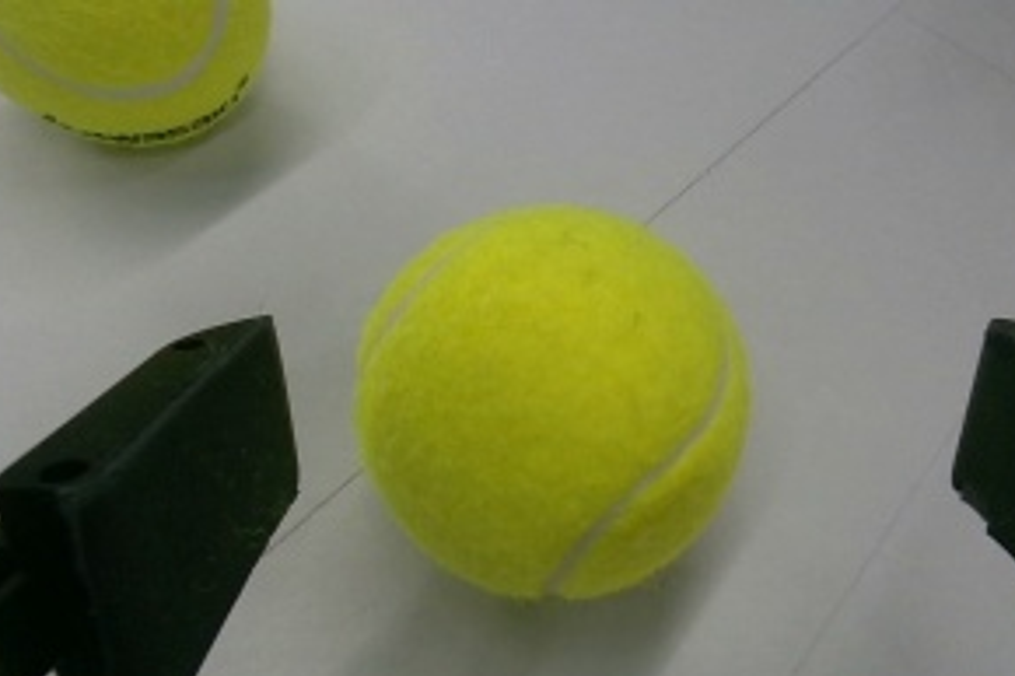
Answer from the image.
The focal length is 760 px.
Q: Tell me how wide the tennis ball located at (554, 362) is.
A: 5.9 centimeters.
